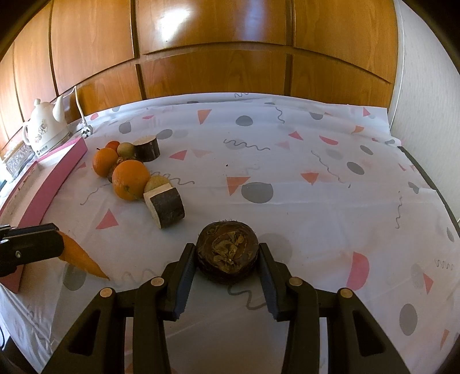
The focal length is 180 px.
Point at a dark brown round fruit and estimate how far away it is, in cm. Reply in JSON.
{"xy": [227, 246], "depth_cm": 10.4}
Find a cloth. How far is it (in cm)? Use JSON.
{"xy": [321, 181], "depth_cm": 17.8}
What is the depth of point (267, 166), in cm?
19.9
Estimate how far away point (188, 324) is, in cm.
8.5
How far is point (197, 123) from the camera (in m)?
0.284
